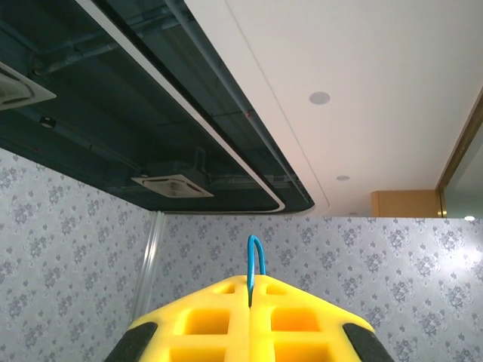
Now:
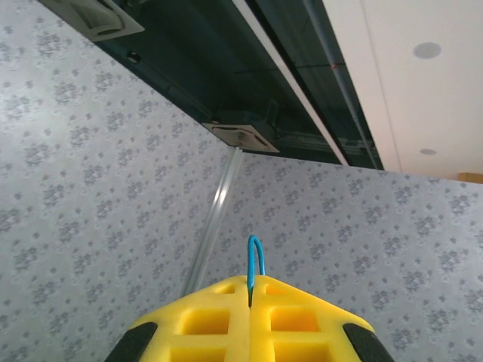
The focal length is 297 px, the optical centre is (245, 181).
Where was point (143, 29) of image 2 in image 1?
[54, 95]
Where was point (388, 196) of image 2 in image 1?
[295, 238]
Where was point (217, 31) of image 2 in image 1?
[135, 90]
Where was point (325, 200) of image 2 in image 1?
[244, 251]
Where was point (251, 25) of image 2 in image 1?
[164, 87]
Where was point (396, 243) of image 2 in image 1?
[308, 279]
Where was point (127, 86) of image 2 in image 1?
[33, 177]
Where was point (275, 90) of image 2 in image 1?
[200, 139]
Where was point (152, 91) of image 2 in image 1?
[62, 176]
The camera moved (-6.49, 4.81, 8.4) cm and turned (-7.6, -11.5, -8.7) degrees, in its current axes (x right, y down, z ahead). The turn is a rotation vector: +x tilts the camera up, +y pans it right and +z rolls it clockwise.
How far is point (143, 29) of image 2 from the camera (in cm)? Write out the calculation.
Same point in image 1: (54, 95)
Lens distortion: small
With the camera's turn undone = (54, 95) rotated by (7.6, 11.5, 8.7) degrees = (139, 38)
Disparity in y = 38 - 29 = 9 px, too small to triangulate
Estimated depth ≈ 252.2 cm
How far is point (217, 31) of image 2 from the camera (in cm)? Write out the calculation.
Same point in image 1: (135, 90)
Lens distortion: small
With the camera's turn undone = (135, 90) rotated by (7.6, 11.5, 8.7) degrees = (213, 39)
Disparity in y = 39 - 31 = 8 px, too small to triangulate
Estimated depth ≈ 309.9 cm
